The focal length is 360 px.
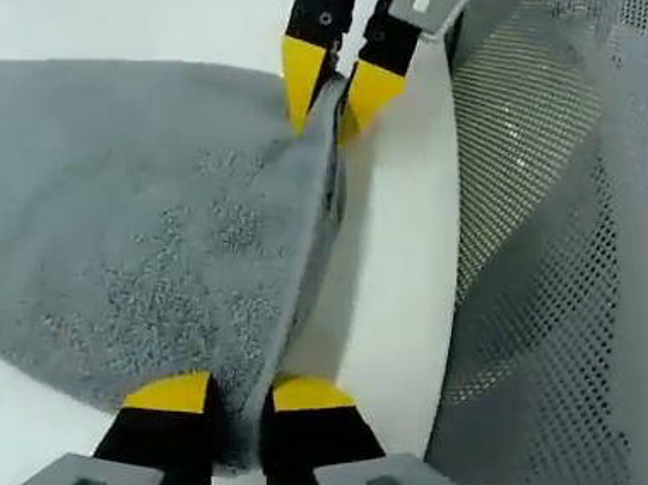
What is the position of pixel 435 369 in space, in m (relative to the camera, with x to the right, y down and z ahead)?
(0.047, 0.052, 0.138)

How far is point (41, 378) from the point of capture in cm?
11.0

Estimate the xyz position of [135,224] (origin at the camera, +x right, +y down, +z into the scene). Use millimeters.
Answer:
(-79, -7, 139)

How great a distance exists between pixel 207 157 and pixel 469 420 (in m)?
0.162

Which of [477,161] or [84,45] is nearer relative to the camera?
[477,161]

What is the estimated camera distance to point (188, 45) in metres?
0.212

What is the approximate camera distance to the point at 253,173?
15.5 cm

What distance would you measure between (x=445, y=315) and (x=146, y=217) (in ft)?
0.443

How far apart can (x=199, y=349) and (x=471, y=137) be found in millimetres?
177

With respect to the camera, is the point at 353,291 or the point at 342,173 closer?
the point at 353,291

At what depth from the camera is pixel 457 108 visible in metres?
0.209

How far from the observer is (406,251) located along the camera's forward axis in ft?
0.522

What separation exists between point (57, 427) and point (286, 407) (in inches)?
4.19

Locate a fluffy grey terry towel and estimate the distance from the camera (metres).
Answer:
(94, 221), 0.137 metres

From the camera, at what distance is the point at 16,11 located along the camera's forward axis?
0.254 m

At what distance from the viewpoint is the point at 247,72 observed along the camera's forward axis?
189 mm

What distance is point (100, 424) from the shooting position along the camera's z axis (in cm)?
11.2

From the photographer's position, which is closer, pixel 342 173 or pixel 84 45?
pixel 342 173
